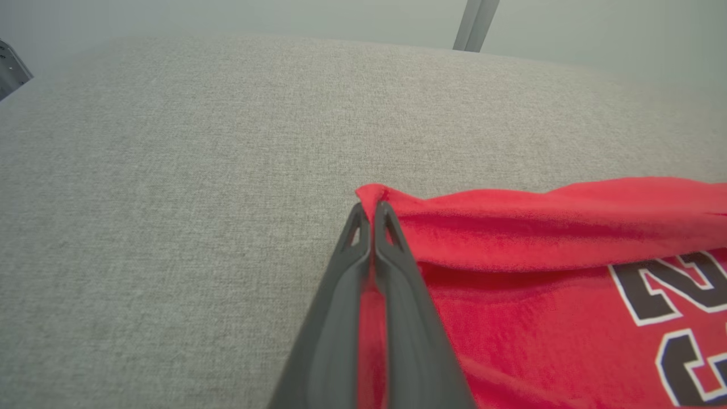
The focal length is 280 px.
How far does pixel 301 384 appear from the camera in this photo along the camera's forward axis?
50 mm

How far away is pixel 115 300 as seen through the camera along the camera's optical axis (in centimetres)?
11.6

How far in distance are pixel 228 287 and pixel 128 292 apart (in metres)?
0.043

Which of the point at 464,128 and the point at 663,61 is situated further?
the point at 663,61

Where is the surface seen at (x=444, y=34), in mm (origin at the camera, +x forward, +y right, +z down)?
(620, 177, -357)

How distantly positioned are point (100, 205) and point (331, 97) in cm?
16.7

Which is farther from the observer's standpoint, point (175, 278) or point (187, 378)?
point (175, 278)

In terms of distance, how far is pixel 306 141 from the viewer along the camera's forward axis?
7.46 inches

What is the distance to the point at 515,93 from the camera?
0.264m

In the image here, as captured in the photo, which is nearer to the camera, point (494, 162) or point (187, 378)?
point (187, 378)

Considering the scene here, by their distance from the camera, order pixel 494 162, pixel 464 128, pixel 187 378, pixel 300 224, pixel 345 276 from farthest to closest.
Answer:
1. pixel 464 128
2. pixel 494 162
3. pixel 300 224
4. pixel 187 378
5. pixel 345 276

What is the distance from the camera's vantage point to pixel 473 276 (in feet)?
0.438

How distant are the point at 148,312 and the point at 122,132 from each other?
13.6cm

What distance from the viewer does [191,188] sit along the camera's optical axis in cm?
15.6

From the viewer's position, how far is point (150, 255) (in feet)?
0.425

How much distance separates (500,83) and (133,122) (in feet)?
1.041

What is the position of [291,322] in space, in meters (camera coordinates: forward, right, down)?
(0.119, -0.032, 0.056)

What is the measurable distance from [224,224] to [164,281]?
0.119ft

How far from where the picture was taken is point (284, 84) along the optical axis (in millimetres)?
235

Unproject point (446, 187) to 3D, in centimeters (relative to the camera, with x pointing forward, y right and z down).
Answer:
(17.3, 5.1, -0.4)

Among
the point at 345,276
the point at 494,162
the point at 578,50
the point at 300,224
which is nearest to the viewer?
the point at 345,276

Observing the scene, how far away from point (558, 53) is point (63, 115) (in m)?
0.899

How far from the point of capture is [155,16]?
537 mm
